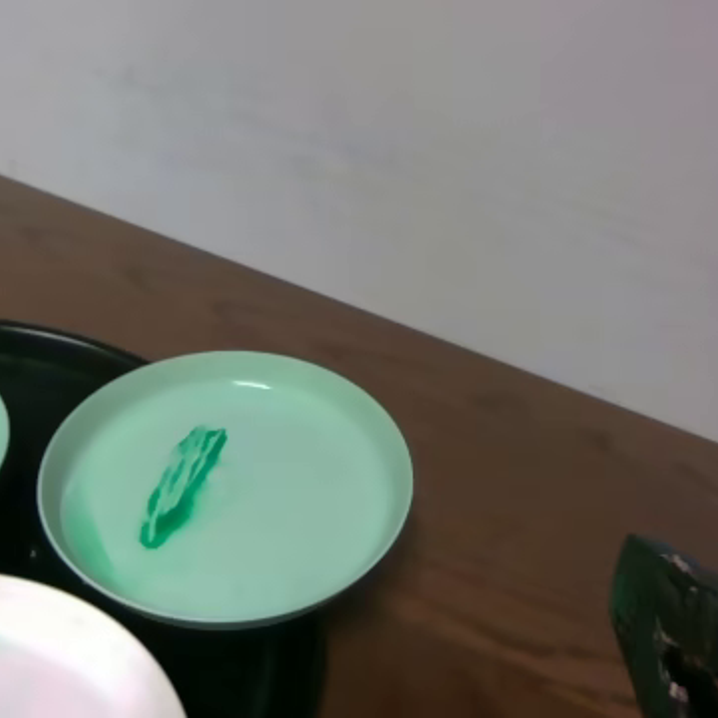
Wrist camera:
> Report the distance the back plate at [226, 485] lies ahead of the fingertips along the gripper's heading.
Around 8.1 inches
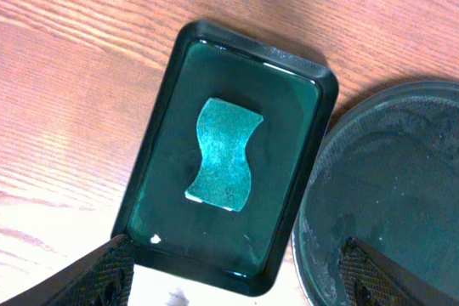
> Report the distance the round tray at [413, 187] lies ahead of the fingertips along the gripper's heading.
Around 9.1 inches
